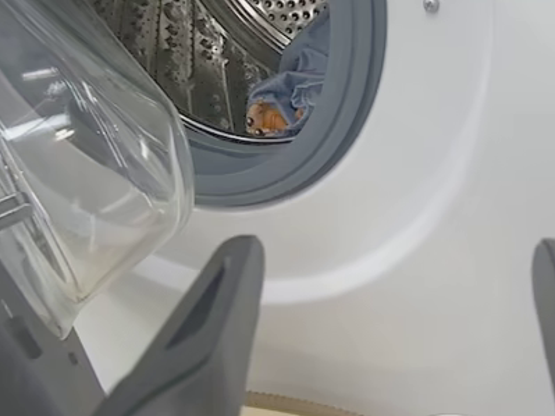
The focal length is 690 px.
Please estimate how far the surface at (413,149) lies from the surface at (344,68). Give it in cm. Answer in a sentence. It comes to 6.6 centimetres.
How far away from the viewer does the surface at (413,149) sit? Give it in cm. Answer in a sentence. Its depth is about 41.6 centimetres.
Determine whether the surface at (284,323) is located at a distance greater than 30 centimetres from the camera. Yep.
